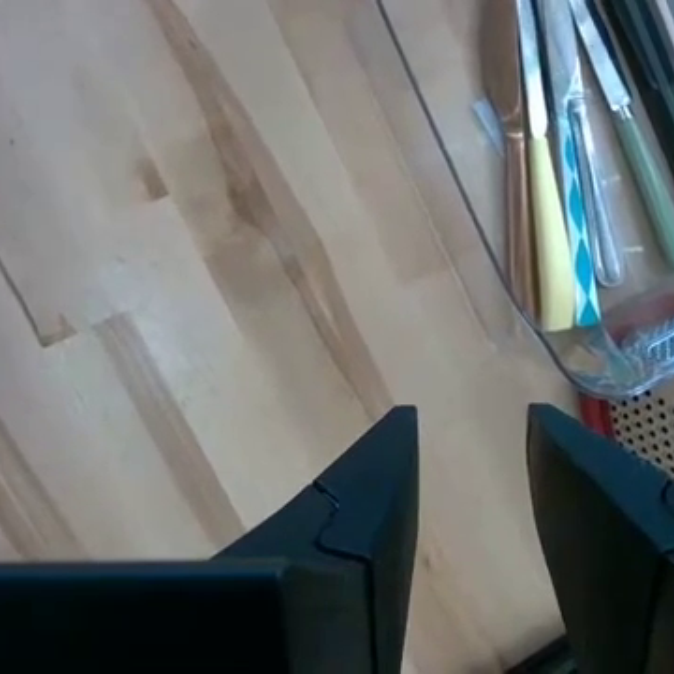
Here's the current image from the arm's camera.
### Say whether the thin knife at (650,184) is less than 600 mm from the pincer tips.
yes

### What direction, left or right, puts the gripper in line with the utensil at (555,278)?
I'd say right.

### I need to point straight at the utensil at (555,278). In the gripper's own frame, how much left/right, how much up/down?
Move 61 mm right and 34 mm down.

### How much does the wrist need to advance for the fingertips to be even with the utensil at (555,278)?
It's 232 mm.

